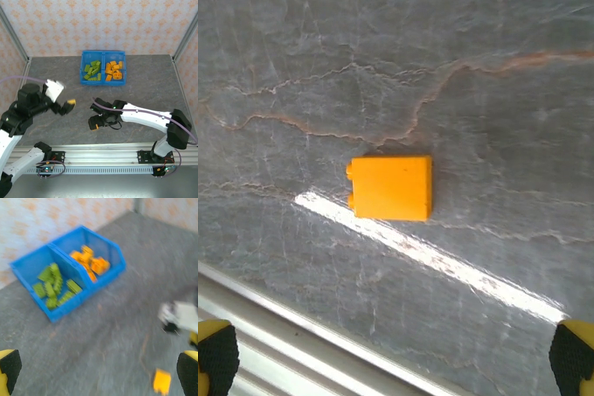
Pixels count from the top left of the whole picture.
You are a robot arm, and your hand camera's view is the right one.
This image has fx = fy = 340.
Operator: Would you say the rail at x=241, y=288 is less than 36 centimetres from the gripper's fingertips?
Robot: Yes.
